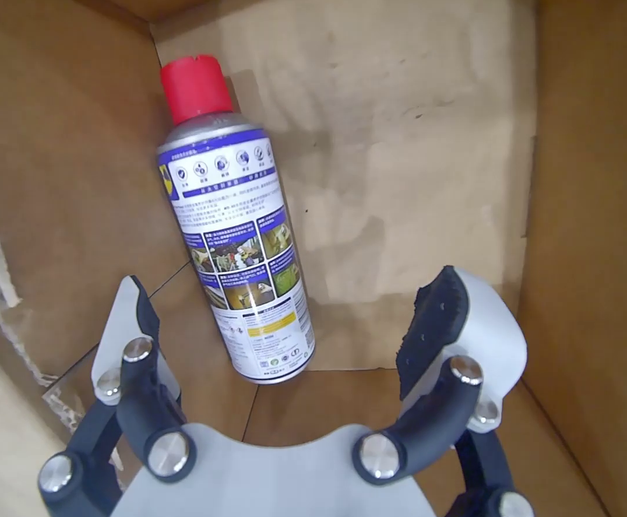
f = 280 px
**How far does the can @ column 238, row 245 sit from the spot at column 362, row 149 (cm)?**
Approximately 10.2 cm

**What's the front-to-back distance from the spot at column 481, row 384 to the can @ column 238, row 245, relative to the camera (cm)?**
Approximately 7.7 cm

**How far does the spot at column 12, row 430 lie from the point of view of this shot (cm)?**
Approximately 8.2 cm

